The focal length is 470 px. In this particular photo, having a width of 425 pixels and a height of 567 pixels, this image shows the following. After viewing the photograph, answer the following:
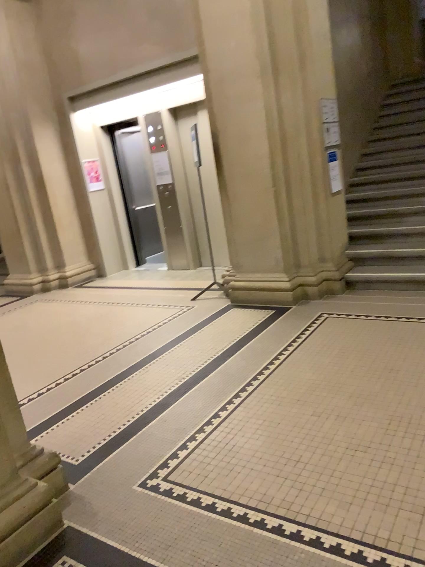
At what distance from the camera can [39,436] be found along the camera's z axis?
2803 millimetres

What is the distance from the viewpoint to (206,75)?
4539 mm

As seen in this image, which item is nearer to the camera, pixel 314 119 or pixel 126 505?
pixel 126 505

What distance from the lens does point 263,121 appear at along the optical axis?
13.9 ft

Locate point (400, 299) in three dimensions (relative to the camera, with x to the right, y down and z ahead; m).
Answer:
(1.65, 0.19, 4.11)

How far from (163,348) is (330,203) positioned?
2.15 metres

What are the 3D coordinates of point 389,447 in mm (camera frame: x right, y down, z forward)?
(837, 799, 2209)

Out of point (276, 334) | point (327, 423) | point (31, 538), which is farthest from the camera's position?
point (276, 334)

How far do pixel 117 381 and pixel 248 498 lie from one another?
164cm

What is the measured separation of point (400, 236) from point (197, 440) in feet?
11.2

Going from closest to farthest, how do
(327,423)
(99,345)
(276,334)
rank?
(327,423) < (276,334) < (99,345)

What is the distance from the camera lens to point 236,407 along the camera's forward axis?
9.14ft

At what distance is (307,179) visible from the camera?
14.6 feet

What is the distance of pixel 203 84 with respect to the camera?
4672 millimetres

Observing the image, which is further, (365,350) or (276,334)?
(276,334)

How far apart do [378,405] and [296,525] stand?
0.96 metres

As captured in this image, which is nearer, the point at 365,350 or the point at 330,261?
the point at 365,350

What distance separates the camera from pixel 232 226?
15.5ft

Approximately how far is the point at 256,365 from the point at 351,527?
156 cm

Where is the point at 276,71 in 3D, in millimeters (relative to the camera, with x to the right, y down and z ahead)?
(586, -1855, 4227)

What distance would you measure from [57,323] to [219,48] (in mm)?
3161

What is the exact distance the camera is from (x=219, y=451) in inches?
93.9

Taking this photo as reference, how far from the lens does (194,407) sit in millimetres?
2865
